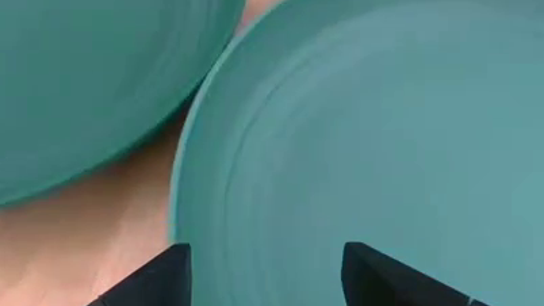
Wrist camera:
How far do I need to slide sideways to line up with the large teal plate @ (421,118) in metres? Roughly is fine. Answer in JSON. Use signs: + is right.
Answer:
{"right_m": 0.08}
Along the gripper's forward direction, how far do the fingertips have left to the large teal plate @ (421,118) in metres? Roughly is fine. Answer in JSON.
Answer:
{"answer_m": 0.10}
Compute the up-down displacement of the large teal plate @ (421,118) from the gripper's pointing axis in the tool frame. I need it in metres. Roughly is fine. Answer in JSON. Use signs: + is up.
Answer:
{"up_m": 0.02}
